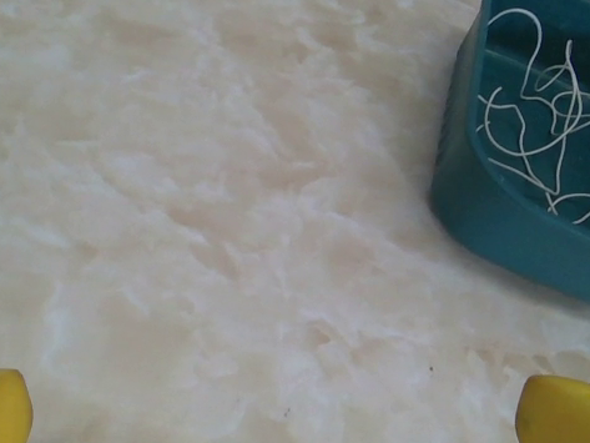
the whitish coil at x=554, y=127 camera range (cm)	39.5
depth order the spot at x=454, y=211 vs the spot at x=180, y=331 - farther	spot at x=454, y=211
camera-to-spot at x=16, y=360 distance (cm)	19.8
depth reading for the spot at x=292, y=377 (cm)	23.2
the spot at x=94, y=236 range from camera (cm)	23.7
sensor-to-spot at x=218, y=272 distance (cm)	24.8
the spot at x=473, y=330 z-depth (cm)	27.7
